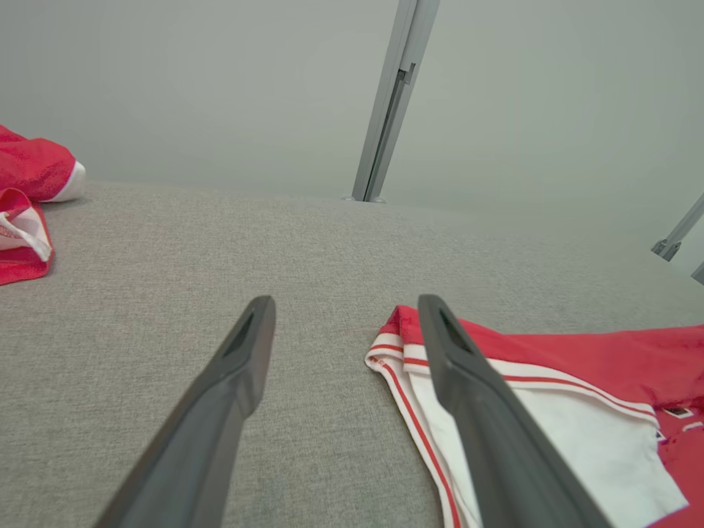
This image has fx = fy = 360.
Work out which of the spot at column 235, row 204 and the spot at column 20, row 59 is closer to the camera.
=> It looks like the spot at column 235, row 204 is nearer.
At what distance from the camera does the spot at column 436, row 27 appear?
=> Depth: 24.0 in.
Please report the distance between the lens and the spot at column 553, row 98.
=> About 28.6 in.
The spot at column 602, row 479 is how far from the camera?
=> Somewhere near 7.5 in.
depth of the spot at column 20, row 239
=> It's roughly 9.0 in from the lens.
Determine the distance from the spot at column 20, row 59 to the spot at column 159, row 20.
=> The distance is about 8.1 in.
